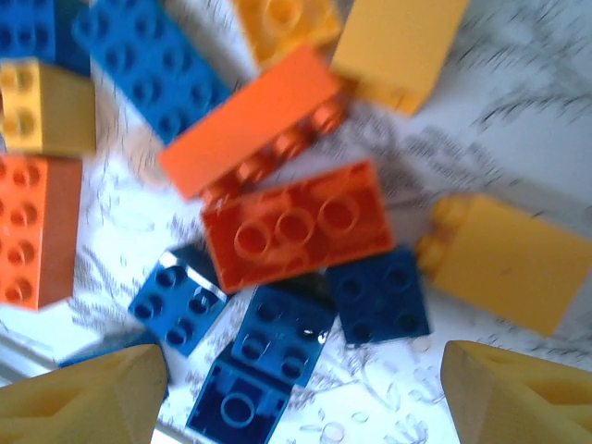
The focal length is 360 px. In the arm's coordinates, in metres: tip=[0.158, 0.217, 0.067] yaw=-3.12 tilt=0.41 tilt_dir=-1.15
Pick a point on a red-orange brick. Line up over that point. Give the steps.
Red-orange brick: at (296, 223)
Spot straight below the gripper: (319, 313)
Gap right in the picture ~ -0.007 m
Gap up in the picture ~ 0.033 m
Picture right, in the arm's axes = (cos(yaw), sin(yaw)) = (cos(-3.12), sin(-3.12)) = (-1.000, -0.022)
Picture up, in the arm's axes = (-sin(yaw), cos(yaw)) = (0.022, -1.000)
Move = gap right * picture right + gap up * picture up = -0.007 * (-1.000, -0.022) + 0.033 * (0.022, -1.000) = (0.008, -0.033) m
New position = tip + move = (0.158, 0.217) + (0.008, -0.033) = (0.166, 0.184) m
Length of the move = sqrt(0.008**2 + (-0.033)**2) = 0.034 m
Lined up before the move (within 0.02 m)? 0.034 >= 0.02, so no
